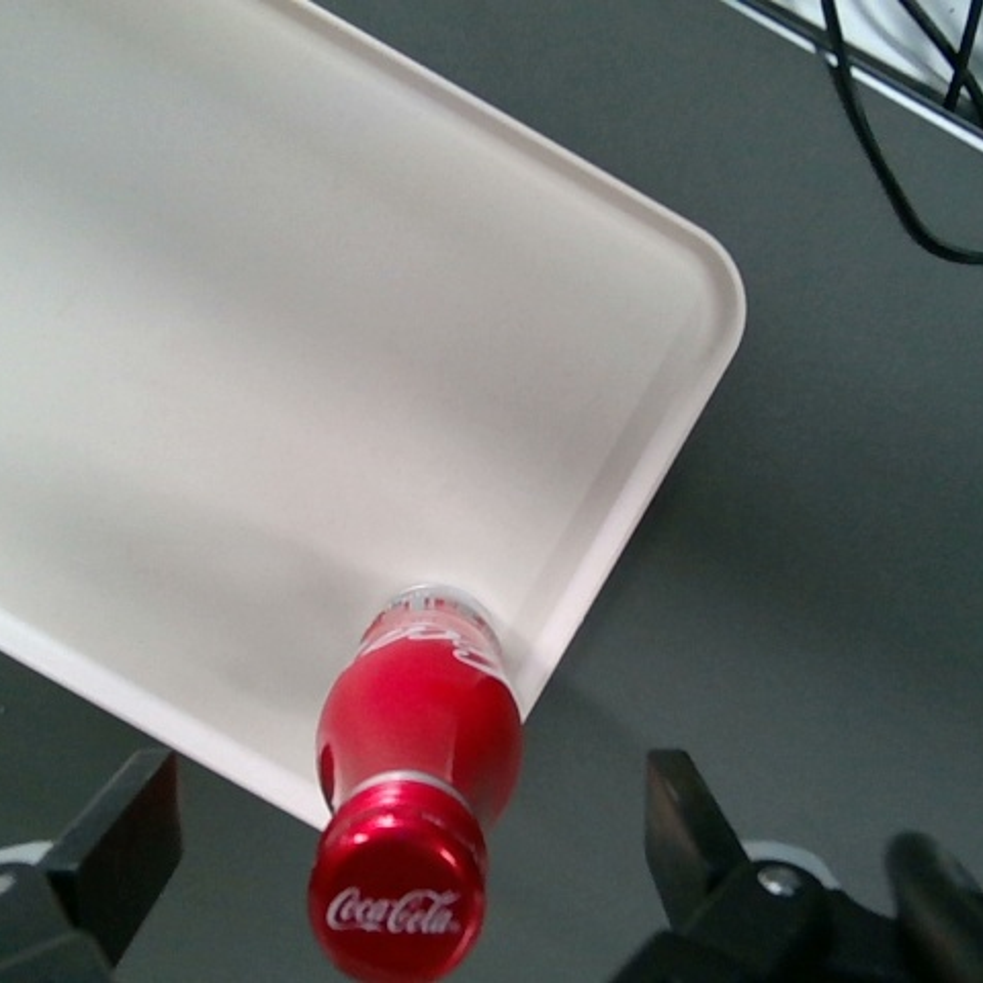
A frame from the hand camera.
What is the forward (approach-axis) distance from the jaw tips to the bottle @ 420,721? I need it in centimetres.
1.7 cm
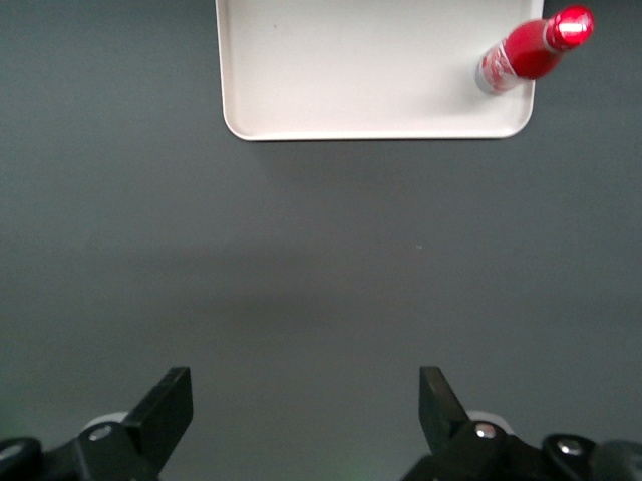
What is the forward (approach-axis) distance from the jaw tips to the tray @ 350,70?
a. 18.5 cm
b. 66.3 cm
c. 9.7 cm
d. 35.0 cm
d
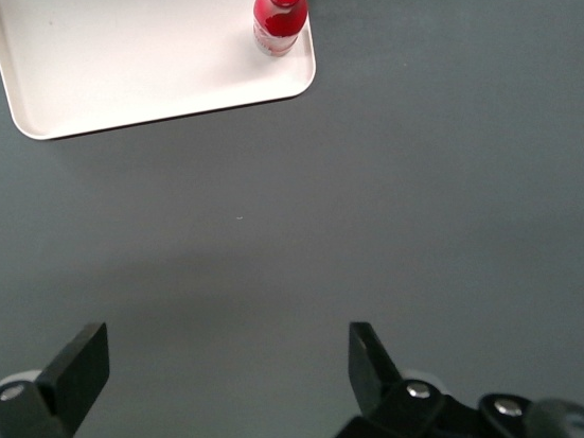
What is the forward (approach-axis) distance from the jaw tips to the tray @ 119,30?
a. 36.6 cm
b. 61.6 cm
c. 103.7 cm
a
